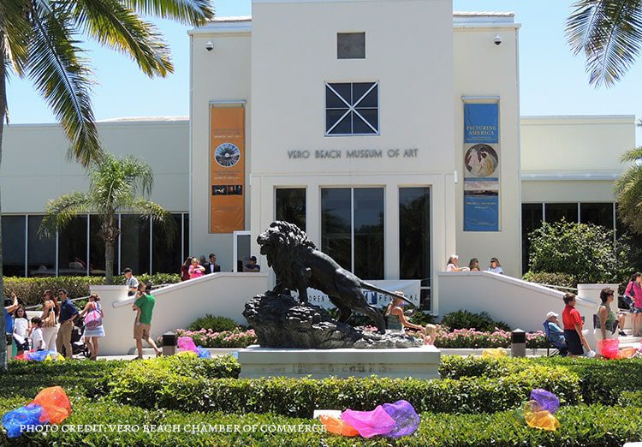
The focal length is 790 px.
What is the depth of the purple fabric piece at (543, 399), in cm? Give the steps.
Opposite edges: (530, 393), (559, 406)
Actual span: about 32.8 cm
Span in the image = sqrt((559 - 530)^2 + (406 - 393)^2) = 32 px
Distance from the camera = focal length * actual span / span in the image = 790 * 32.8 / 32 = 809.7 cm
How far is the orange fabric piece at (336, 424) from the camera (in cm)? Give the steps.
Opposite edges: (320, 422), (356, 430)
Actual span: about 34.5 cm
Span in the image = sqrt((356 - 320)^2 + (430 - 422)^2) = 37 px
Distance from the camera = focal length * actual span / span in the image = 790 * 34.5 / 37 = 736.6 cm
